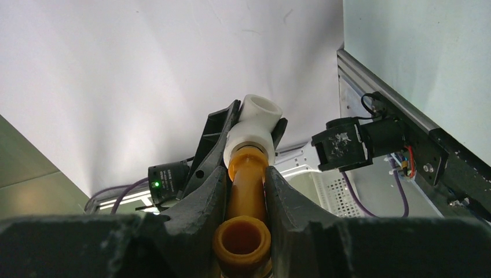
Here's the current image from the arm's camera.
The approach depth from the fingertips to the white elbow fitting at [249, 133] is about 34 mm.
